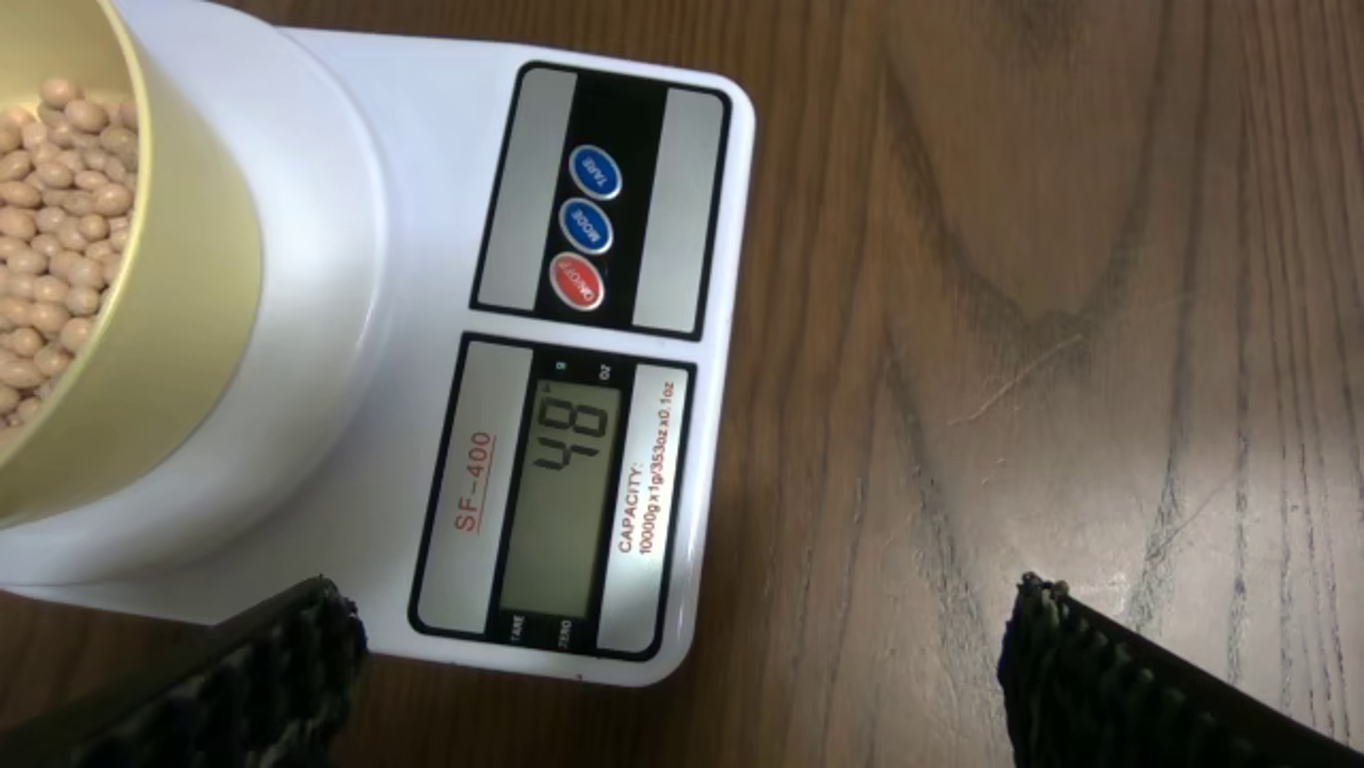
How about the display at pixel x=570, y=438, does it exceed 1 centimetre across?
Yes.
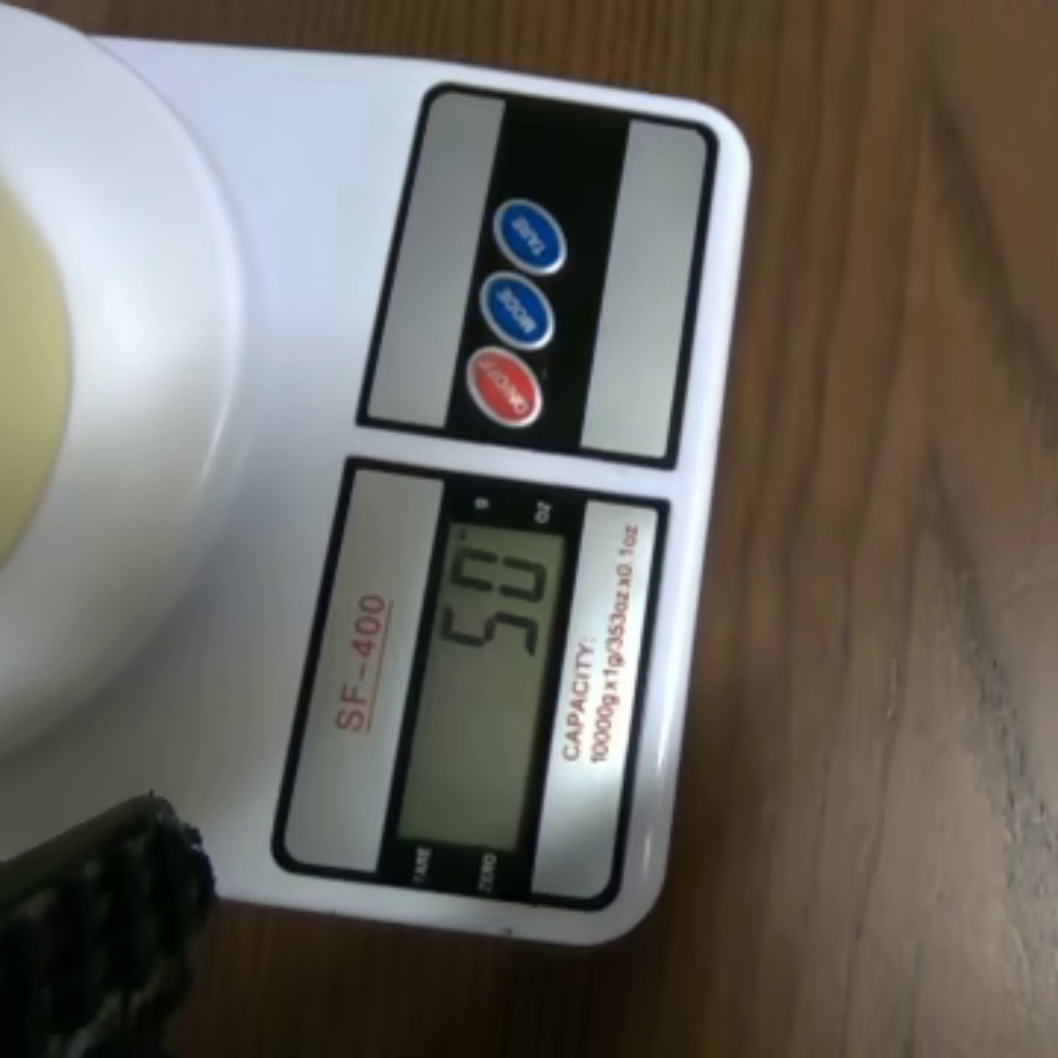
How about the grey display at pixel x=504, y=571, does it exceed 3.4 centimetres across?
No.
